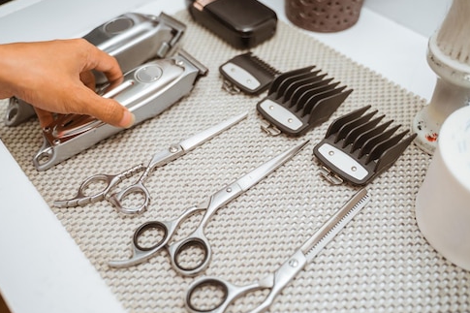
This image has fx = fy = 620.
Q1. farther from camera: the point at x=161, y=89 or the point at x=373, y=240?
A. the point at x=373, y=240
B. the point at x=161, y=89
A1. B. the point at x=161, y=89

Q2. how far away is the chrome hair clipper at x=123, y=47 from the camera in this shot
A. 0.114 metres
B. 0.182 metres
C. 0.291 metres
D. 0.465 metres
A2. D. 0.465 metres

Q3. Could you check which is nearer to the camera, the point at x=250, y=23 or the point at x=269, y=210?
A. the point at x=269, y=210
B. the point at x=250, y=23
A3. A. the point at x=269, y=210

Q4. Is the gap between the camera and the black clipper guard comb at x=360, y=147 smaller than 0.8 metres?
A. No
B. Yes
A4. B. Yes

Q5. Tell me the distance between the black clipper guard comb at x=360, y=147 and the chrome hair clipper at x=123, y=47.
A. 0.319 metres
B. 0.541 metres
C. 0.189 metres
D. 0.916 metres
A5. C. 0.189 metres

